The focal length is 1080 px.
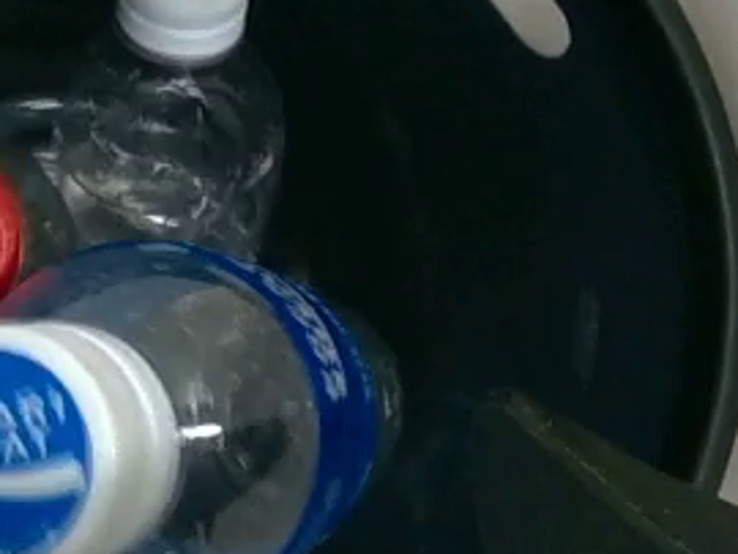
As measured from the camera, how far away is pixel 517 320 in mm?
272

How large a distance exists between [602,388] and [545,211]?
0.145 ft

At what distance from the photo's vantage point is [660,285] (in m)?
0.241

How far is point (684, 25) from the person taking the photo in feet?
0.723

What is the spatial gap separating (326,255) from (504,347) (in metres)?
0.059

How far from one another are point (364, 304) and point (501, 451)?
162mm

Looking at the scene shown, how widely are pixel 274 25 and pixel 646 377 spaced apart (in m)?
0.127

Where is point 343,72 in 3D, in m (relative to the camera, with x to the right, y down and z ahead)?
(-0.007, -0.054, 0.284)

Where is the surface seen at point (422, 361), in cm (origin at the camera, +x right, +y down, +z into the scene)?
(1.3, 2.2, 28.7)

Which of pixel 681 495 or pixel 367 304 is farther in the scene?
pixel 367 304

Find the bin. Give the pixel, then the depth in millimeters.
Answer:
(632, 80), 232 millimeters

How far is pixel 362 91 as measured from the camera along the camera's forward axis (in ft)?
0.935

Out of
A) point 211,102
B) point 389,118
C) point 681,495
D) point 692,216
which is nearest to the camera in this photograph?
point 681,495

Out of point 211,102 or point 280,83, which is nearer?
point 211,102

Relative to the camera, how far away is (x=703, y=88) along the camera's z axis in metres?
0.222

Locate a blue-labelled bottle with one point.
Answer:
[222, 457]

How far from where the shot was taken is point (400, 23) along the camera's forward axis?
26.7 centimetres

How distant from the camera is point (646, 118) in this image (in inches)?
9.20

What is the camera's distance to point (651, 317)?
0.243 m
